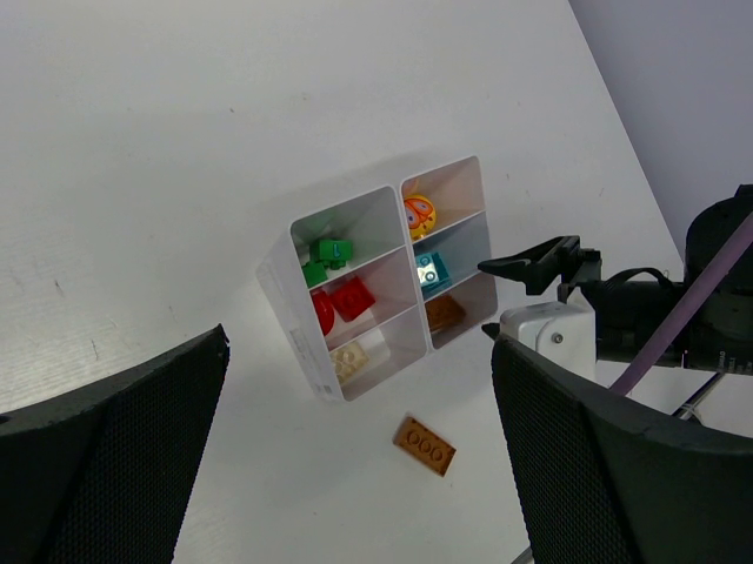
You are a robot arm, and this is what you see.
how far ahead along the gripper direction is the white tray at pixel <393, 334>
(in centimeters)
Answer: 17
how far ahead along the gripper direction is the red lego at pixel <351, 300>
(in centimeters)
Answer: 19
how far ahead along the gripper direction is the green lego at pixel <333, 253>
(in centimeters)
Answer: 22
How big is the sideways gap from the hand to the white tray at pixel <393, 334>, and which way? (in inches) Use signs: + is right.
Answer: 1
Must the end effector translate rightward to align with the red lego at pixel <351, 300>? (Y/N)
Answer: N.
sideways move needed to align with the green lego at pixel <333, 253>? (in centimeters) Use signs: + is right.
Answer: -4
